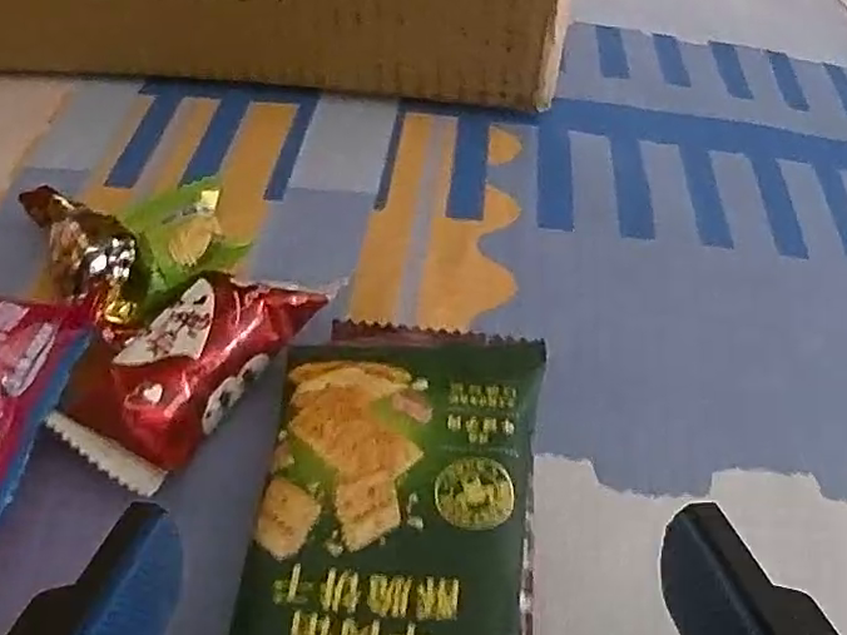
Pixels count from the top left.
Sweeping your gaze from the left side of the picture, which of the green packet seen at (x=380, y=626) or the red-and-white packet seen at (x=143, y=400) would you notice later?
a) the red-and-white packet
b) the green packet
b
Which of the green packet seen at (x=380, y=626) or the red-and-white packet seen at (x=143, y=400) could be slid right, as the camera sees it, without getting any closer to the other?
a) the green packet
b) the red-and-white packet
a
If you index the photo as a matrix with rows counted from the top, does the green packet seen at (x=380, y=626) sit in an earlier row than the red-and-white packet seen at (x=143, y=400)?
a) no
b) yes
a
